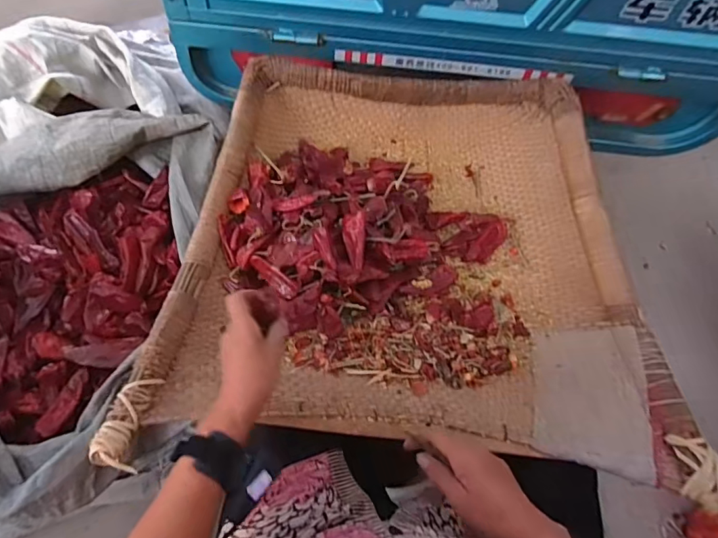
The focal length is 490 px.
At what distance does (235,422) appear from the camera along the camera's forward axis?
1.484 feet

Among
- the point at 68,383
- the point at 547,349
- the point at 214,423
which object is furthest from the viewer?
the point at 547,349

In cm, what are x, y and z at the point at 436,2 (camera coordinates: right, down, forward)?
(12.8, -45.4, 84.5)

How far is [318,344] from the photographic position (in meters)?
0.658

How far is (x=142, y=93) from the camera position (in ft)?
3.846

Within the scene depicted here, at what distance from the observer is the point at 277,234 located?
709 mm

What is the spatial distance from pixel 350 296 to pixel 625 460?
37.4cm

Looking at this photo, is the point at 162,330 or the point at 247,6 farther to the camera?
the point at 247,6

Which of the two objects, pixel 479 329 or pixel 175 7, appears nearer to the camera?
pixel 479 329

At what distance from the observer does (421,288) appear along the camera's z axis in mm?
725

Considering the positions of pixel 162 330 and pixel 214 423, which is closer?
pixel 214 423

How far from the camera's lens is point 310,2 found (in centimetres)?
84.4

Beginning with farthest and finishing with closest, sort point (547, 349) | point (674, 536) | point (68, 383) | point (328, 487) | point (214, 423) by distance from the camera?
point (674, 536)
point (547, 349)
point (68, 383)
point (328, 487)
point (214, 423)

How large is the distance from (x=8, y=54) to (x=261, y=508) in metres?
1.257

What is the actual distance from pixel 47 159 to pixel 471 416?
68.8 cm

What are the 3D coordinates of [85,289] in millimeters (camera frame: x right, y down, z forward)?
(-387, 29, 654)

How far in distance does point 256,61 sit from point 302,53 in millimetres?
159

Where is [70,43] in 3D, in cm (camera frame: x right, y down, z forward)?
(-73.8, -57.5, 117.2)

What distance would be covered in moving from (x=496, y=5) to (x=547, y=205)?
1.168 feet

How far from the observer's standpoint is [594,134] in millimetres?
1110

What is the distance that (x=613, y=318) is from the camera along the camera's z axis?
27.15 inches

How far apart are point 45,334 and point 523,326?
66.1cm

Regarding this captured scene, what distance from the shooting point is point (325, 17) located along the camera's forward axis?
2.830ft
